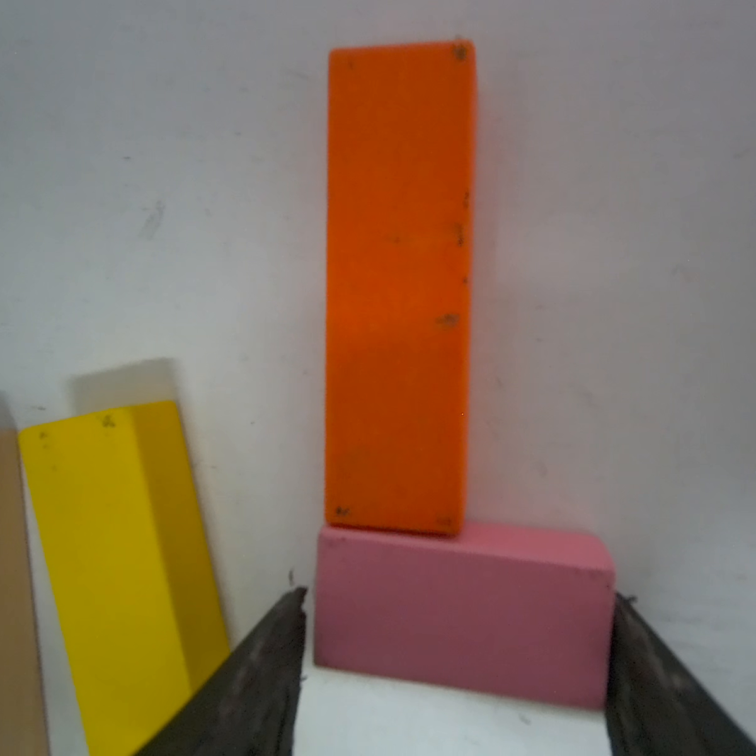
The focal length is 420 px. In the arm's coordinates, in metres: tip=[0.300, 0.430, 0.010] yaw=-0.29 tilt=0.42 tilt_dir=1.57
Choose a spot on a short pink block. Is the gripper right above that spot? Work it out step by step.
Short pink block: pixel (461, 615)
Where the gripper would land: (459, 621)
Error right in the image ≈ 0.002 m
Error up in the image ≈ 0.009 m
Image right, in the arm's axes = (cos(yaw), sin(yaw)) = (cos(-0.29), sin(-0.29)) = (0.958, -0.286)
Image up, in the arm's axes = (-sin(yaw), cos(yaw)) = (0.286, 0.958)
Move = error right · image right + error up · image up = 0.002 · (0.958, -0.286) + 0.009 · (0.286, 0.958) = (0.004, 0.008) m
Goal = tip + move = (0.300, 0.430) + (0.004, 0.008) = (0.304, 0.438) m
Distance to move = √(0.004² + 0.008²) = 0.009 m
Lined up (within 0.02 m)? 0.009 < 0.02, so yes
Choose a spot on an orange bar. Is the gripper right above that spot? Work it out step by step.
Orange bar: pixel (395, 287)
Where the gripper would land: (459, 621)
Error right in the image ≈ -0.011 m
Error up in the image ≈ 0.066 m
Image right, in the arm's axes = (cos(yaw), sin(yaw)) = (cos(-0.29), sin(-0.29)) = (0.958, -0.286)
Image up, in the arm's axes = (-sin(yaw), cos(yaw)) = (0.286, 0.958)
Move = error right · image right + error up · image up = -0.011 · (0.958, -0.286) + 0.066 · (0.286, 0.958) = (0.008, 0.066) m
Goal = tip + move = (0.300, 0.430) + (0.008, 0.066) = (0.308, 0.496) m
Distance to move = √(0.008² + 0.066²) = 0.066 m
Lined up (within 0.02 m)? 0.066 ≥ 0.02, so no
